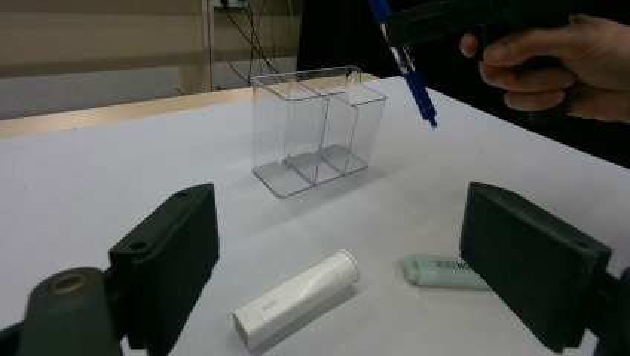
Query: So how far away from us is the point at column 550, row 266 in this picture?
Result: about 6.7 cm
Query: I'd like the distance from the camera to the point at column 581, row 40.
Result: about 20.4 cm
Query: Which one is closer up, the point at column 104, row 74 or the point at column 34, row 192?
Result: the point at column 34, row 192
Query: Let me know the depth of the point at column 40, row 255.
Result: about 22.6 cm
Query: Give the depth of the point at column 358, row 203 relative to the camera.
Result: about 32.3 cm
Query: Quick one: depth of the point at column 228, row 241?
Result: about 26.1 cm
